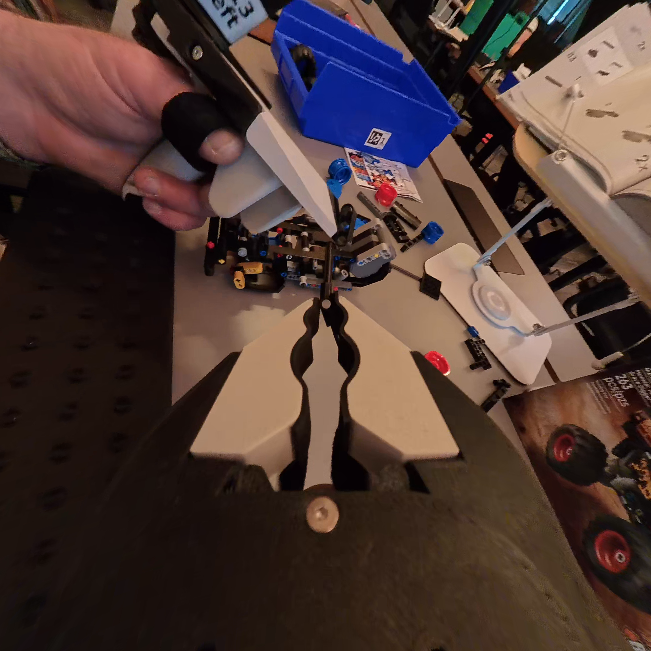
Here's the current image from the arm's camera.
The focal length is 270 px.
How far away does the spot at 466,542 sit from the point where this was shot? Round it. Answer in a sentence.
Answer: The distance between the lens and the spot at 466,542 is 0.05 m.
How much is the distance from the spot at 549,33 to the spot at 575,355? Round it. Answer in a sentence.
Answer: The distance from the spot at 549,33 to the spot at 575,355 is 6.83 m.
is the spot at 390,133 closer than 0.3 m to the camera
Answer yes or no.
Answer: No.
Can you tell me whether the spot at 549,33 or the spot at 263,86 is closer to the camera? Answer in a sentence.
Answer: Checking the spot at 549,33 against the spot at 263,86, the one with less depth is the spot at 263,86.
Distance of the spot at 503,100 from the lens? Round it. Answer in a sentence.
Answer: The spot at 503,100 has a depth from the camera of 0.33 m.
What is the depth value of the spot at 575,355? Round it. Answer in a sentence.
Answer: The camera is separated from the spot at 575,355 by 0.47 m.
